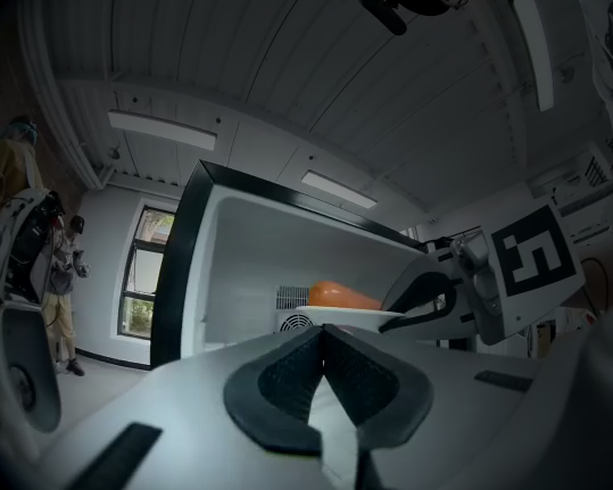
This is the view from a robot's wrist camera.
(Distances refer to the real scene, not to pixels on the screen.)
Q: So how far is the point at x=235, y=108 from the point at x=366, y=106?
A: 1.22 m
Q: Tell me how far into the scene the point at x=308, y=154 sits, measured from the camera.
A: 1.97 m
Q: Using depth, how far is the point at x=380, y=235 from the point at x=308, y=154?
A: 2.06 m
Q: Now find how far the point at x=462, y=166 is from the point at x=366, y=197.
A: 1.56 m
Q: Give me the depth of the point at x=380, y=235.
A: 0.23 m
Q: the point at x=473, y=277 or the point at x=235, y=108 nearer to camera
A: The point at x=473, y=277
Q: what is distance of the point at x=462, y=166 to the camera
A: 1.79 m
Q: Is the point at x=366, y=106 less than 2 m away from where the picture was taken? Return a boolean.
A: True
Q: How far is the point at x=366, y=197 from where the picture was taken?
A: 2.20 m
